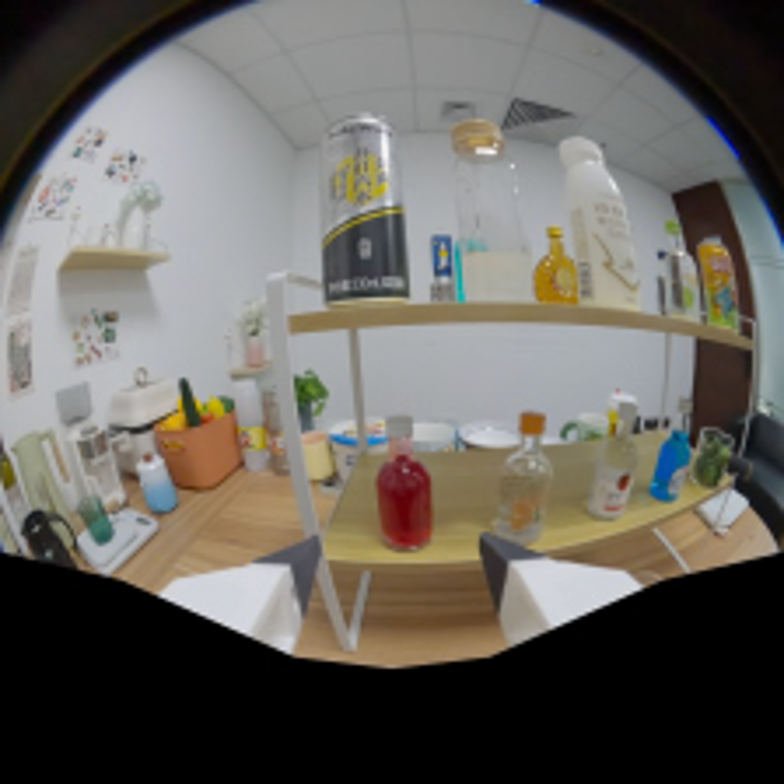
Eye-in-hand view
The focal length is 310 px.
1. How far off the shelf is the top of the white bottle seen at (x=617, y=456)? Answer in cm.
9.2
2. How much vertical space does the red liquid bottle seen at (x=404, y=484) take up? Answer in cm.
9.4
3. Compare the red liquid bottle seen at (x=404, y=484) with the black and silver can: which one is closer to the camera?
black and silver can
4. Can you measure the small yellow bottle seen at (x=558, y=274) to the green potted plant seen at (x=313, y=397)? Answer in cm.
125.4
